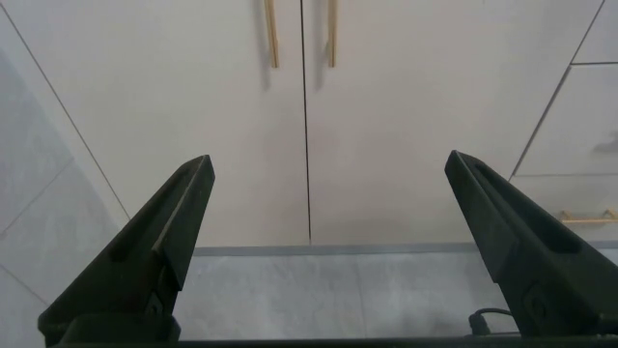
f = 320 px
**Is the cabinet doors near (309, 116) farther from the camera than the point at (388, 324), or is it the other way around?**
point at (388, 324)

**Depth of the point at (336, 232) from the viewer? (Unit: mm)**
631

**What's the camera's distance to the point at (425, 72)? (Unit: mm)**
420

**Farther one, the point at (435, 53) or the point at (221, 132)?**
point at (221, 132)

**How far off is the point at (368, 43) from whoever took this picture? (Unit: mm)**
393

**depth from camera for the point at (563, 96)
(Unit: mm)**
447

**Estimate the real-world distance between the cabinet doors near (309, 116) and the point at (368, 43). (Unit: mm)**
125

